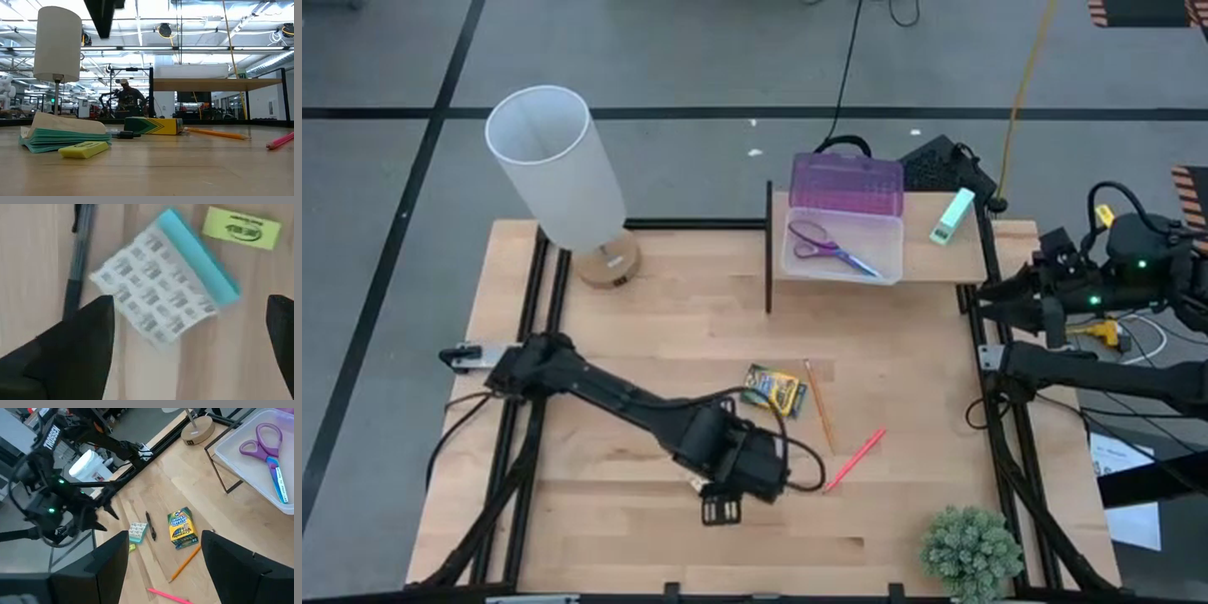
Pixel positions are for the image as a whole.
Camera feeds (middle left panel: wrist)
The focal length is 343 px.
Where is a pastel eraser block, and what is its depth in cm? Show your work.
Pixel: (241, 228)
Endpoints: (206, 219), (278, 237)
Size in the image = √((278 - 206)² + (237 - 219)²) = 74 px
Actual size ≈ 5.0 cm
Depth = focal length · actual size / size in the image = 343 · 5.0 / 74 = 23.2 cm
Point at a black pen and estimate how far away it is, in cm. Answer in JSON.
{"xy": [80, 227], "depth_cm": 23.4}
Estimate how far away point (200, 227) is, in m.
0.237
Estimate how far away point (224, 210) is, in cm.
22.9
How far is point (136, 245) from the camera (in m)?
0.231
